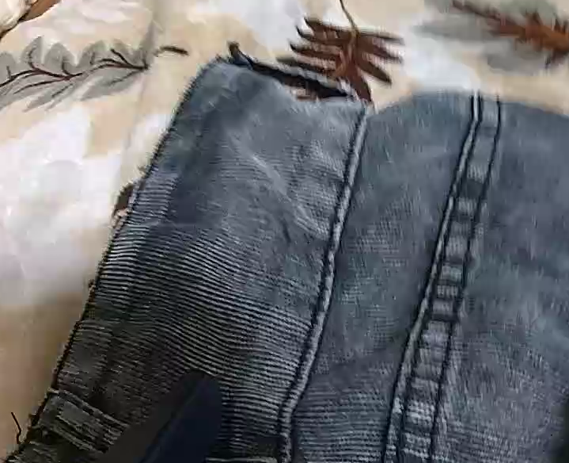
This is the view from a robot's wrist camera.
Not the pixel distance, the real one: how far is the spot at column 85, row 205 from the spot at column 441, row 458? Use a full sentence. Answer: Taking depth into account, the spot at column 85, row 205 and the spot at column 441, row 458 are 5.5 inches apart.
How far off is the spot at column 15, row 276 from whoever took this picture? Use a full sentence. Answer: From the viewpoint of this photo, the spot at column 15, row 276 is 5.8 inches away.
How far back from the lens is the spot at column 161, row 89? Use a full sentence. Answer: The spot at column 161, row 89 lies at roughly 7.2 inches from the camera.
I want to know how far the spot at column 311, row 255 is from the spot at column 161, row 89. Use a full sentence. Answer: The Euclidean distance from the spot at column 311, row 255 to the spot at column 161, row 89 measures 3.8 inches.
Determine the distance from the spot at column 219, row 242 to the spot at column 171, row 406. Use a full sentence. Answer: Going straight from the spot at column 219, row 242 to the spot at column 171, row 406 covers 1.9 inches.
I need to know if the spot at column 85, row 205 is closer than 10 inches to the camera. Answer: Yes
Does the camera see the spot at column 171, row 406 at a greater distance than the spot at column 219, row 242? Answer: No
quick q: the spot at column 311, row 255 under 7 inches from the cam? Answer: Yes
